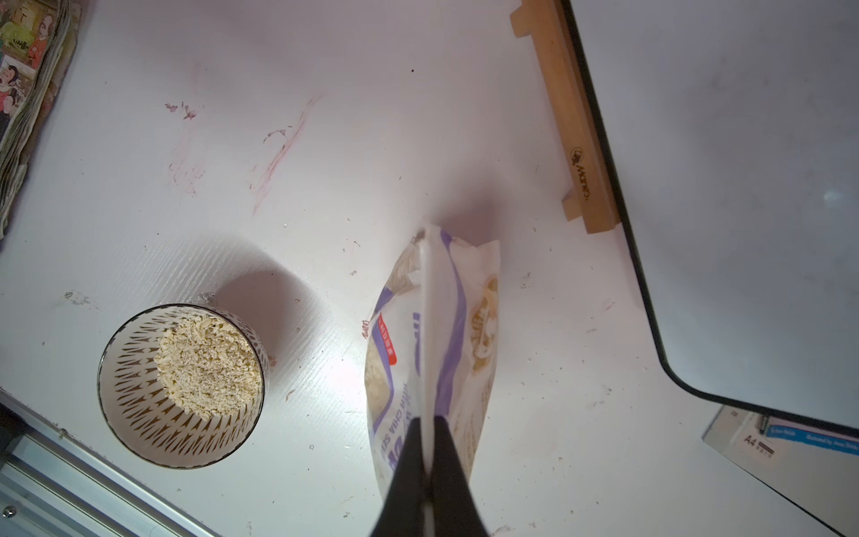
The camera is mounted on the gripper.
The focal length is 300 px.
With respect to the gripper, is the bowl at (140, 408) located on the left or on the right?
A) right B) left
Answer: B) left
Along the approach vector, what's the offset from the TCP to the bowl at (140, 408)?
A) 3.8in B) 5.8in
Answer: A) 3.8in
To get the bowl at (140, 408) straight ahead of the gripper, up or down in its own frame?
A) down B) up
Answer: A) down
